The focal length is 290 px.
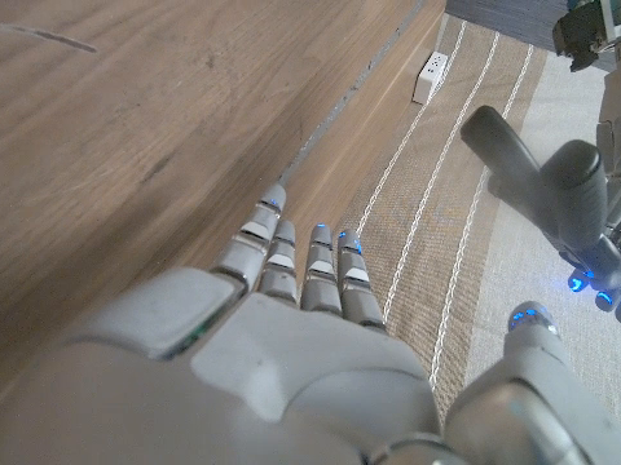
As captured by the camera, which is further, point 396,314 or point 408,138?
point 408,138

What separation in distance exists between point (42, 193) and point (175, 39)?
0.335 feet

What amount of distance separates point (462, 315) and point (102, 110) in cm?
53.7

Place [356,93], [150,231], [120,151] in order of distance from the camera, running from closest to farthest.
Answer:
[120,151] → [150,231] → [356,93]

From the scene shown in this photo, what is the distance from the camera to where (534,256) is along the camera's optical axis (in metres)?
0.518

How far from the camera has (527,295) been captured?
1.604ft

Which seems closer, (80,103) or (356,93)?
(80,103)

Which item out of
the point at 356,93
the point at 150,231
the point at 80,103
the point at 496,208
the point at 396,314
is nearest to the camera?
the point at 80,103

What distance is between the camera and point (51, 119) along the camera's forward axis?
6.03 inches

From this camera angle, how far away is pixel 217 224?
0.279 m

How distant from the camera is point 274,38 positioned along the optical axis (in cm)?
25.3

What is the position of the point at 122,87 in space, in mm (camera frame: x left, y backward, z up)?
(96, -172, 70)

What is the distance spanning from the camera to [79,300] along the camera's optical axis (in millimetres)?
196

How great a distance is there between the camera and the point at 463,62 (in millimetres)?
800

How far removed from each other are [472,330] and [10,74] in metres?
0.575

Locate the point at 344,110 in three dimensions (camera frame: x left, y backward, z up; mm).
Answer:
(-54, -431, 167)

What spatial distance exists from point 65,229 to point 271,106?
0.579 ft

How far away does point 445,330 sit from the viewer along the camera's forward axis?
482 millimetres

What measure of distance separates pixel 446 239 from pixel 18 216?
0.573 m

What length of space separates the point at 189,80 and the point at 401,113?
64.4cm

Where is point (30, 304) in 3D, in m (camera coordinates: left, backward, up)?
(0.142, -0.174, -0.035)

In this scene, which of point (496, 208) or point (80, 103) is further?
point (496, 208)

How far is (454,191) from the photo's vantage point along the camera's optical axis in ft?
1.983
